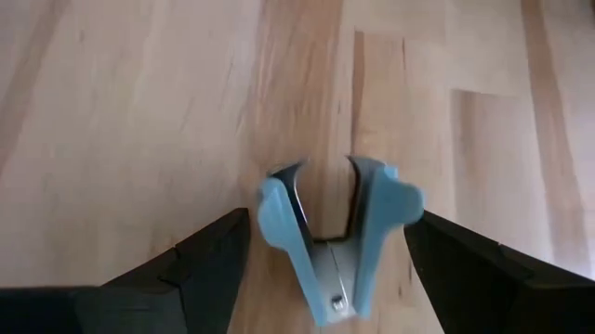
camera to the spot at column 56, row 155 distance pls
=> 11.0 cm
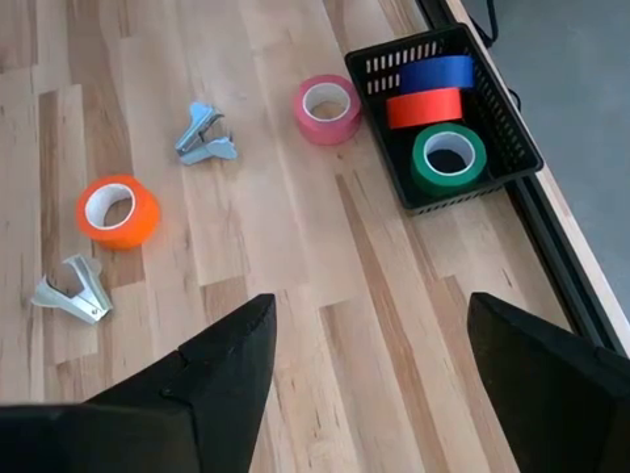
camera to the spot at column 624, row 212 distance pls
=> 119.9 cm
